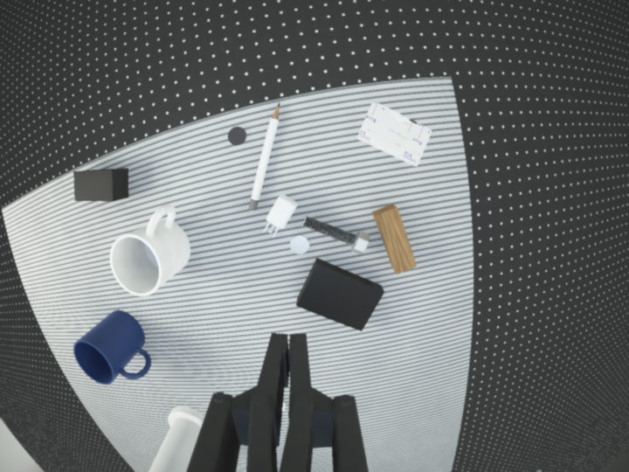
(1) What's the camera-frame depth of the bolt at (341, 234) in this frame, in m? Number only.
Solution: 0.37
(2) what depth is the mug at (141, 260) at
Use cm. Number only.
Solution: 38
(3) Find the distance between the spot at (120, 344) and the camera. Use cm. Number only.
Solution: 37
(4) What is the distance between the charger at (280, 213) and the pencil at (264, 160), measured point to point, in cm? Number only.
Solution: 7
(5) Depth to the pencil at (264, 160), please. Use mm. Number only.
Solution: 355
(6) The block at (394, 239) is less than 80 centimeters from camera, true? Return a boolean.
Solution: True
